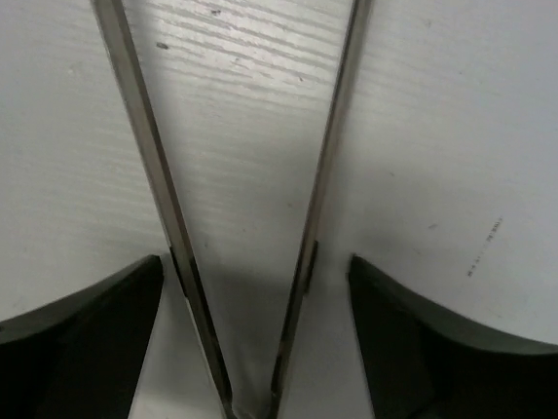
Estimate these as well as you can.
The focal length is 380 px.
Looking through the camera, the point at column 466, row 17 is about 13.5 centimetres away.
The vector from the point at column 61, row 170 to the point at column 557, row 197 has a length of 19.2 centimetres.
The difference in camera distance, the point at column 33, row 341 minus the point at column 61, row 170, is -7.8 centimetres.
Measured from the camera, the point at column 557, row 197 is 14.9 centimetres away.
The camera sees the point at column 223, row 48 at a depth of 13.7 centimetres.
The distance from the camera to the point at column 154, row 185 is 14.6 centimetres.
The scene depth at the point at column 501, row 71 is 13.9 centimetres.
